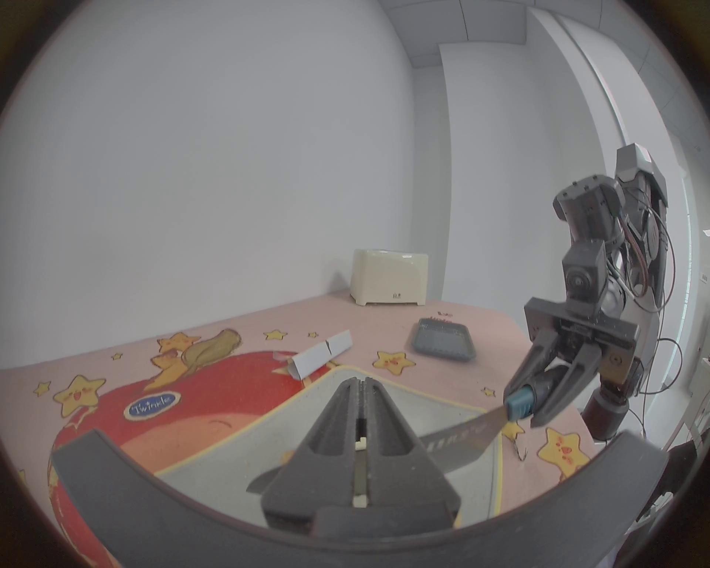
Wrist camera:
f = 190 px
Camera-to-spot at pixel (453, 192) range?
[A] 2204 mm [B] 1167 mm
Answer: [B] 1167 mm
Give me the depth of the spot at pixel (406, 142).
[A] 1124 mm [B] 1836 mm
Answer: [A] 1124 mm
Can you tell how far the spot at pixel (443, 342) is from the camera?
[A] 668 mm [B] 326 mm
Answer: [B] 326 mm
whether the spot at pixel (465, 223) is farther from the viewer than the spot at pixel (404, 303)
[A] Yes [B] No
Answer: [A] Yes
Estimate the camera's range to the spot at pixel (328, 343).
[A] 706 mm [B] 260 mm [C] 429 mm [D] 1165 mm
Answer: [B] 260 mm
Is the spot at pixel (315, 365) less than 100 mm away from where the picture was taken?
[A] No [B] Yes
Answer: [A] No
